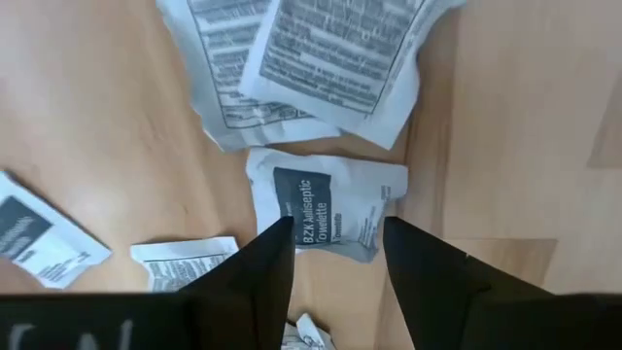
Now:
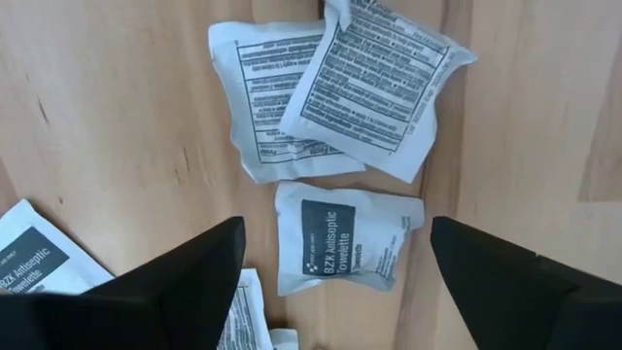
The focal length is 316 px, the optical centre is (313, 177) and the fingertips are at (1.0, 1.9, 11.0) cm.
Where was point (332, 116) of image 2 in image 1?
[295, 75]
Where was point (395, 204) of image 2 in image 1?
[374, 172]
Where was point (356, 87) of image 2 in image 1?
[320, 39]
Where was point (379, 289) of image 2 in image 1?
[359, 260]
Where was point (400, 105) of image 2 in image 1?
[374, 60]
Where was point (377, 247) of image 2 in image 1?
[357, 216]
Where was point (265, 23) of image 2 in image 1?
out of view
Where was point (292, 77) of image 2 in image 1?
[250, 29]
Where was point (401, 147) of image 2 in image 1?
[378, 109]
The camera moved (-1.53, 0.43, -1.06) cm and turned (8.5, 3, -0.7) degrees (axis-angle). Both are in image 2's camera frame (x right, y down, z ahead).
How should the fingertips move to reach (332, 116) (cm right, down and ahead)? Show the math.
Match in image 1: (295, 75)
Lens distortion: small
With the camera's turn undone = (295, 75) rotated by (-8.5, -3, 0.7) degrees = (280, 124)
Disparity in x = 280 − 332 = -52 px
Pixels from centre = 280 − 313 = -33 px
Depth = (focal length × move right − pixels from centre × move ahead) / disparity = (316 × (-1.53) − (-33) × (-1.06)) / (-52) = (-483.48 − 34.98) / (-52) = -518.46 / (-52) = 10.0 cm
Right of the camera = (x − centre x) × depth / focal length = (332 − 313) × 10.0 / 316 = 0.6 cm
Down from the camera = (y − centre y) × depth / focal length = (116 − 177) × 10.0 / 316 = -1.9 cm
From the fingertips = (right, down, depth) − fingertips = (0.6, -1.9, 10.0) − (1.0, 1.9, 11.0) = (-0.4, -3.8, -1.0) cm
Between the fingers? no
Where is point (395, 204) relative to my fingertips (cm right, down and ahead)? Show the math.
Match in image 1: (374, 172)
Lens distortion: small
With the camera's turn undone = (374, 172) rotated by (-8.5, -3, 0.7) degrees = (357, 220)
Disparity in x = 357 − 395 = -38 px
Pixels from centre = 357 − 313 = 44 px
Depth = (focal length × move right − pixels from centre × move ahead) / disparity = (316 × (-1.53) − 44 × (-1.06)) / (-38) = (-483.48 − (-46.64)) / (-38) = -436.84 / (-38) = 11.5 cm
Right of the camera = (x − centre x) × depth / focal length = (395 − 313) × 11.5 / 316 = 3.0 cm
Down from the camera = (y − centre y) × depth / focal length = (204 − 177) × 11.5 / 316 = 1.0 cm
From the fingertips = (right, down, depth) − fingertips = (3.0, 1.0, 11.5) − (1.0, 1.9, 11.0) = (2.0, -0.9, 0.5) cm
Between the fingers? maybe
